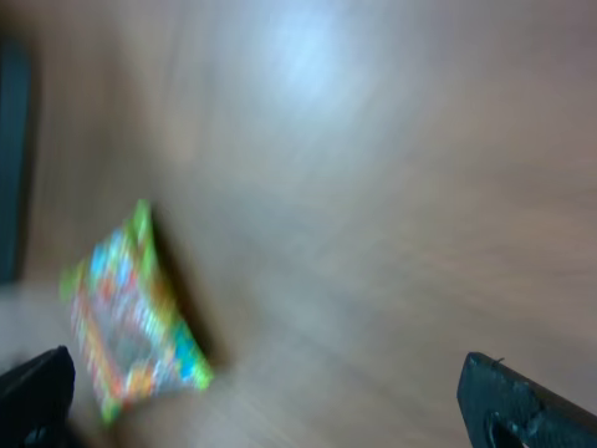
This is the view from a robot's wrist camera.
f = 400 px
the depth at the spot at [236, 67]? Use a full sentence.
The depth of the spot at [236, 67] is 25.1 cm.
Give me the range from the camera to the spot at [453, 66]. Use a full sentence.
The spot at [453, 66] lies at roughly 18.8 cm from the camera.
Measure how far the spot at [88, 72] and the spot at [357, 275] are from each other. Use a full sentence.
Going straight from the spot at [88, 72] to the spot at [357, 275] covers 28.7 cm.
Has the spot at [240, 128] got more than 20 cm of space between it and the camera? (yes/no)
Yes
